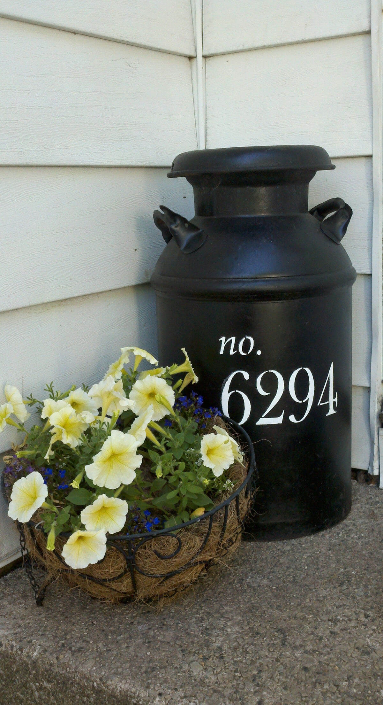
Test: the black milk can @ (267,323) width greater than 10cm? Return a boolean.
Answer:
true
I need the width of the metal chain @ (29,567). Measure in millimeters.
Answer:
~10mm
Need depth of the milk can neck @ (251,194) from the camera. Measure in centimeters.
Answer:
~149.8cm
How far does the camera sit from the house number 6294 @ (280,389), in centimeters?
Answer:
~150.8cm
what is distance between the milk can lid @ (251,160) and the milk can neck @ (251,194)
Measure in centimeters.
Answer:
~6.9cm
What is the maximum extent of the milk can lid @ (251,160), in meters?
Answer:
~0.239m
